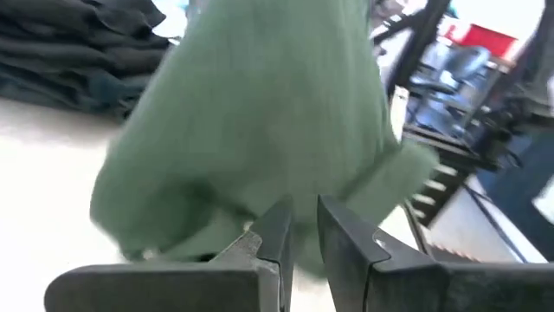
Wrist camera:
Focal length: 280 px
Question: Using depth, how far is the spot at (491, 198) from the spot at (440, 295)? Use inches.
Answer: 117.3

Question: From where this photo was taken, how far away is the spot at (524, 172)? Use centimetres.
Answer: 212.7

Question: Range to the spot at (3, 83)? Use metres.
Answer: 0.339

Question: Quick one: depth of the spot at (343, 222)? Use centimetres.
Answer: 7.9

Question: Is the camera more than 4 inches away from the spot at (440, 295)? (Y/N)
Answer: N

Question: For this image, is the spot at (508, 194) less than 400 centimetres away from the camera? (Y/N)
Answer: Y

